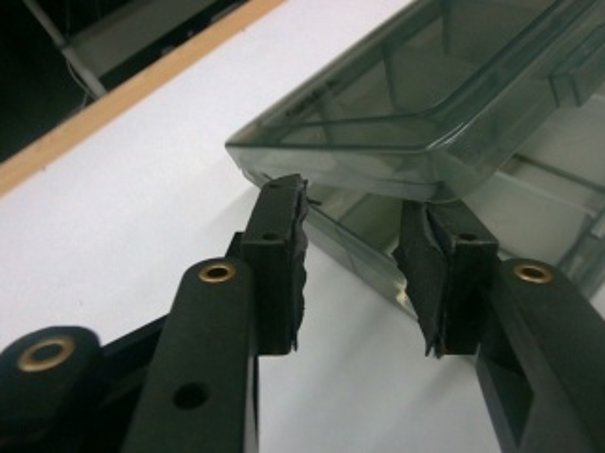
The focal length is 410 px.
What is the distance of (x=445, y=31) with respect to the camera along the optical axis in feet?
0.712

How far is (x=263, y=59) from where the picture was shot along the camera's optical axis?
324 mm

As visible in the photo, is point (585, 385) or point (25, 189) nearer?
point (585, 385)

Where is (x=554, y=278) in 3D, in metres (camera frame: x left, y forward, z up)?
(-0.044, 0.069, -0.009)

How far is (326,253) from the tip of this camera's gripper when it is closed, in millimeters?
77

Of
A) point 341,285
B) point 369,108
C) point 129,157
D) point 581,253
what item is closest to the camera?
point 581,253

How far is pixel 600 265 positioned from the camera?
4.22 inches

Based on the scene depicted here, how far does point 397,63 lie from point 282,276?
174 millimetres

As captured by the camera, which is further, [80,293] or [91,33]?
[91,33]

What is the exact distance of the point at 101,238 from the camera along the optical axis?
9.71 inches

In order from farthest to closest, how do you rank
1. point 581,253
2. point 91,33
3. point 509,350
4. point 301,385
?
point 91,33
point 301,385
point 581,253
point 509,350

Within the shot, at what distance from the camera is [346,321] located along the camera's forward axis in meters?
0.166

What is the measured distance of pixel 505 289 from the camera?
0.068 meters

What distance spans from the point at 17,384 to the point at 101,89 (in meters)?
1.677

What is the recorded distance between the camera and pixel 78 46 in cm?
143.8

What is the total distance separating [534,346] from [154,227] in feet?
0.714

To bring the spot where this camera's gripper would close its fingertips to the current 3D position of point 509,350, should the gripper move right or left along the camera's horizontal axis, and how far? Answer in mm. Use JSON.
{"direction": "right", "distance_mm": 20}

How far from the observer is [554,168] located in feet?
0.579

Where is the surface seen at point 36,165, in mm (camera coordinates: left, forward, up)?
(231, 369, 54)

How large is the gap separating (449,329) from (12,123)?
6.904 feet

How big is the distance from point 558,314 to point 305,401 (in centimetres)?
11.1

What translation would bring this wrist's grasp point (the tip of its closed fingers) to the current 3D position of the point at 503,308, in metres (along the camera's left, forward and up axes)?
(-0.018, -0.043, -0.012)

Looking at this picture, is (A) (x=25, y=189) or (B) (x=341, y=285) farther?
(A) (x=25, y=189)

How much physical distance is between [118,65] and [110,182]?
1528 mm

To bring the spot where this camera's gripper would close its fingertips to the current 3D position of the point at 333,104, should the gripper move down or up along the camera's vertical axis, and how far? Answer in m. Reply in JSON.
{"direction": "up", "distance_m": 0.062}

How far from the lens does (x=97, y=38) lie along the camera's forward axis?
4.803 feet

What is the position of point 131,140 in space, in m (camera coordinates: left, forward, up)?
(0.125, 0.308, 0.063)
